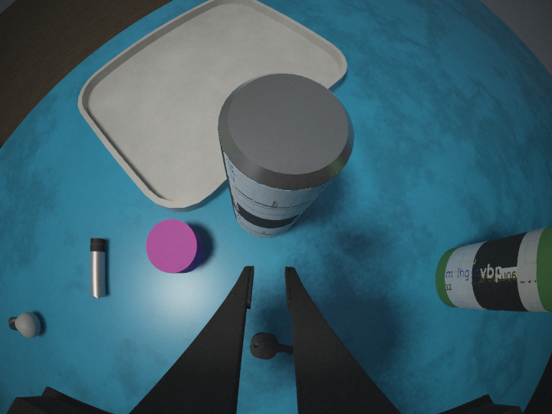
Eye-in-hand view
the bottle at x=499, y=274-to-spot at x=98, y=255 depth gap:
4.1 cm
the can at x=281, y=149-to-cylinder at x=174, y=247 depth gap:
8.4 cm
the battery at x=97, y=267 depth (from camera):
17.9 cm
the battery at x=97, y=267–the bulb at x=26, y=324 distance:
10.6 cm
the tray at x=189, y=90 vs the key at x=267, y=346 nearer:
the key
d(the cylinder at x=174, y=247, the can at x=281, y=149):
12.1 cm
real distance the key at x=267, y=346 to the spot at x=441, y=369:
18.9 cm
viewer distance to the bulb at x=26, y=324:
14.5 cm
